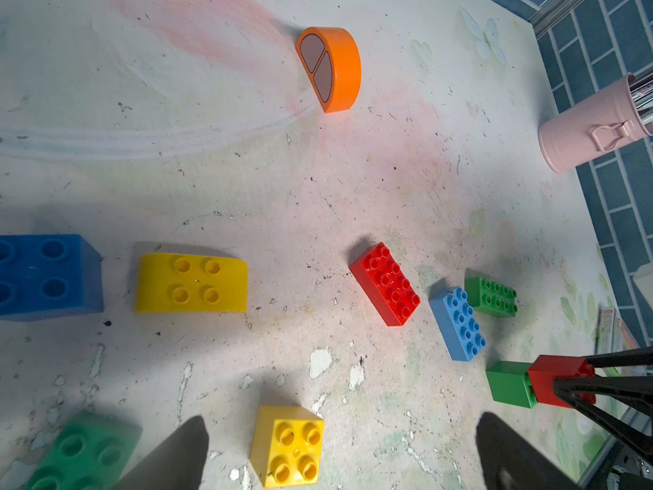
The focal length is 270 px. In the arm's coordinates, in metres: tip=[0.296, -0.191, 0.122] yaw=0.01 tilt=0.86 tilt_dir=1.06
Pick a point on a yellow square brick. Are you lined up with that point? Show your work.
Yellow square brick: at (287, 446)
Spot straight below the gripper: (259, 378)
Offset right in the image ~ 0.006 m
Offset up in the image ~ -0.028 m
Image right, in the arm's axes = (cos(yaw), sin(yaw)) = (cos(0.01), sin(0.01)) = (1.000, 0.010)
Image up, in the arm's axes = (-sin(yaw), cos(yaw)) = (-0.010, 1.000)
Move = offset right * image right + offset up * image up = 0.006 * (1.000, 0.010) + (-0.028) * (-0.010, 1.000) = (0.006, -0.028) m
Target = tip + move = (0.296, -0.191) + (0.006, -0.028) = (0.302, -0.219) m
Length of the move = sqrt(0.006**2 + (-0.028)**2) = 0.029 m
Lined up (within 0.02 m)? 0.029 >= 0.02, so no
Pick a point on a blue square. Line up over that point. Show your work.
Blue square: at (34, 275)
Spot straight below the gripper: (259, 378)
Offset right in the image ~ -0.109 m
Offset up in the image ~ 0.050 m
Image right, in the arm's axes = (cos(yaw), sin(yaw)) = (cos(0.01), sin(0.01)) = (1.000, 0.010)
Image up, in the arm's axes = (-sin(yaw), cos(yaw)) = (-0.010, 1.000)
Move = offset right * image right + offset up * image up = -0.109 * (1.000, 0.010) + 0.050 * (-0.010, 1.000) = (-0.110, 0.049) m
Target = tip + move = (0.296, -0.191) + (-0.110, 0.049) = (0.186, -0.142) m
Length of the move = sqrt((-0.110)**2 + 0.049**2) = 0.120 m
Lined up before moving (within 0.02 m)? 0.120 >= 0.02, so no
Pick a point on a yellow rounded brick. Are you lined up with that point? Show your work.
Yellow rounded brick: at (192, 282)
Spot straight below the gripper: (259, 378)
Offset right in the image ~ -0.048 m
Offset up in the image ~ 0.054 m
Image right, in the arm's axes = (cos(yaw), sin(yaw)) = (cos(0.01), sin(0.01)) = (1.000, 0.010)
Image up, in the arm's axes = (-sin(yaw), cos(yaw)) = (-0.010, 1.000)
Move = offset right * image right + offset up * image up = -0.048 * (1.000, 0.010) + 0.054 * (-0.010, 1.000) = (-0.049, 0.054) m
Target = tip + move = (0.296, -0.191) + (-0.049, 0.054) = (0.247, -0.137) m
Length of the move = sqrt((-0.049)**2 + 0.054**2) = 0.073 m
Lined up (within 0.02 m)? 0.073 >= 0.02, so no
